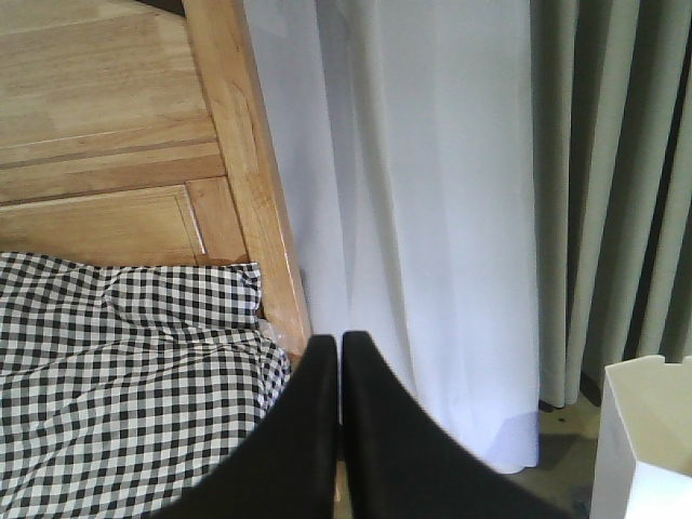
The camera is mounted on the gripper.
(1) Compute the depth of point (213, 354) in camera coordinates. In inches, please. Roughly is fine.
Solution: around 29 in
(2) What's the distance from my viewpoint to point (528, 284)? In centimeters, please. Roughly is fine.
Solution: around 92 cm
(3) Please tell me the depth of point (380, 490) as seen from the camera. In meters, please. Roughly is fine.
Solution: around 0.06 m
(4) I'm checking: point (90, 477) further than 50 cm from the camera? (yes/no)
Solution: yes
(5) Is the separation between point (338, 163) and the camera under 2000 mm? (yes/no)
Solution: yes
